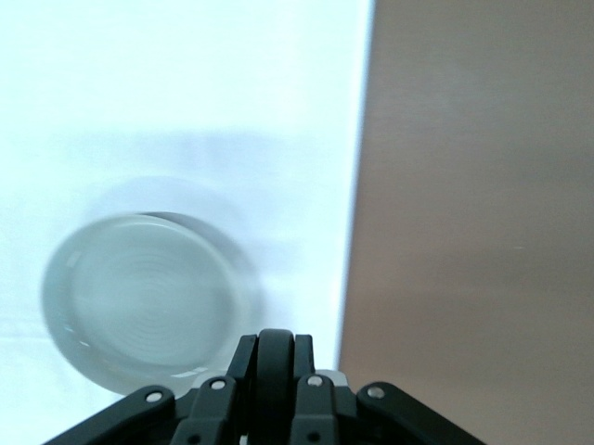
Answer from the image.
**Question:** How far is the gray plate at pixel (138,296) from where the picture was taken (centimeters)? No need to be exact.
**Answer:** about 34 centimetres

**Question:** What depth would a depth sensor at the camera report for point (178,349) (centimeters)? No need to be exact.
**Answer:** about 35 centimetres

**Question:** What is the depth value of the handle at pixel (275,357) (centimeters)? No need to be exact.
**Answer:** about 14 centimetres

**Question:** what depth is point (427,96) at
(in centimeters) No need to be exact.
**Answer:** about 28 centimetres

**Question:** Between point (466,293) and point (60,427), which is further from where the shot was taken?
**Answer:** point (60,427)

